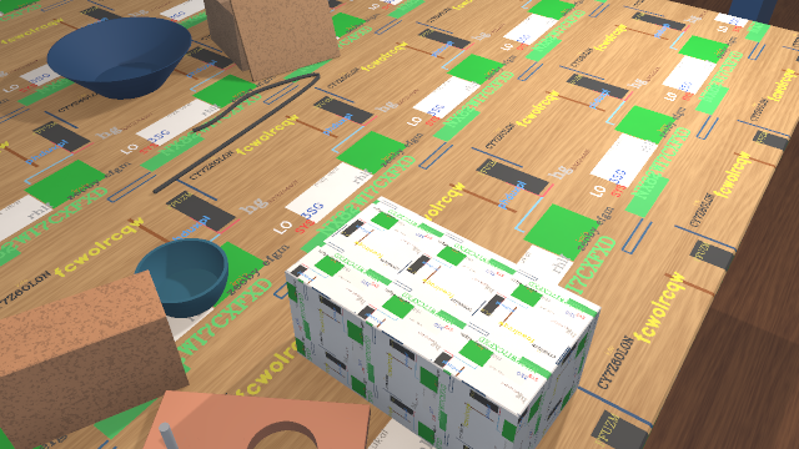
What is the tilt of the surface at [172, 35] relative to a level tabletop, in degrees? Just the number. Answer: 49
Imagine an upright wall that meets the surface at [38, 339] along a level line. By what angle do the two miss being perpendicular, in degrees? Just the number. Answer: 0
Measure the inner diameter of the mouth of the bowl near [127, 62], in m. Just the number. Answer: 0.163
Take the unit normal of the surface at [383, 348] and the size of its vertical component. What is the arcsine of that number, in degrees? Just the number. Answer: 0
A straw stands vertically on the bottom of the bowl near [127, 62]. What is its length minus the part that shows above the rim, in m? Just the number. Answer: 0.044
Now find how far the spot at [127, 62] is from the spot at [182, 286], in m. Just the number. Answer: 0.422
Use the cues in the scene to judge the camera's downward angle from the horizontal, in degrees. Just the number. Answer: 42
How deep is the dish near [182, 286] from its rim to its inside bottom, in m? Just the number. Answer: 0.027
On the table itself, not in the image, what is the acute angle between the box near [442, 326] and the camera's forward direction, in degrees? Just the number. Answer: 52
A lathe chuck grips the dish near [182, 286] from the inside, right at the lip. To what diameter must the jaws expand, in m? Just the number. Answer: 0.070
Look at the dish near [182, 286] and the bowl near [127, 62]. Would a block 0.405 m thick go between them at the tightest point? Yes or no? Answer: no
